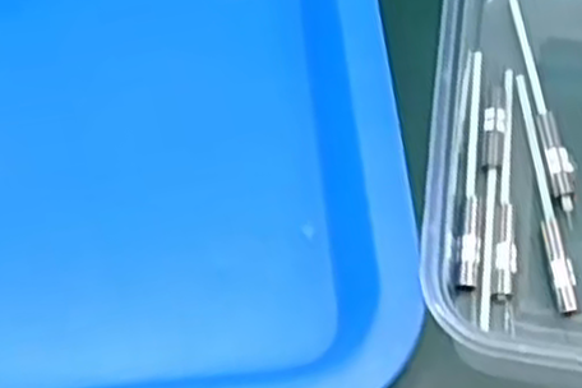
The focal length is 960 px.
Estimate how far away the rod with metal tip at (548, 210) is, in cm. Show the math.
Edges: (522, 75), (565, 315)
Actual span: about 7.3 cm
Span in the image = sqrt((565 - 522)^2 + (315 - 75)^2) = 244 px
Depth = focal length * actual span / span in the image = 960 * 7.3 / 244 = 28.7 cm
